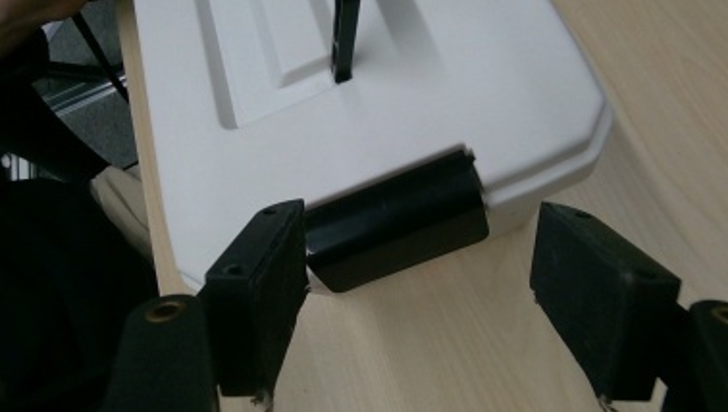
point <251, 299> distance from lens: 7.0 cm
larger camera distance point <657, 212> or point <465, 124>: point <657, 212>
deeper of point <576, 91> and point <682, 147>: point <682, 147>
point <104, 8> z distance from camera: 139.3 cm
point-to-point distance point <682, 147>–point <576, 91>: 18.1 cm
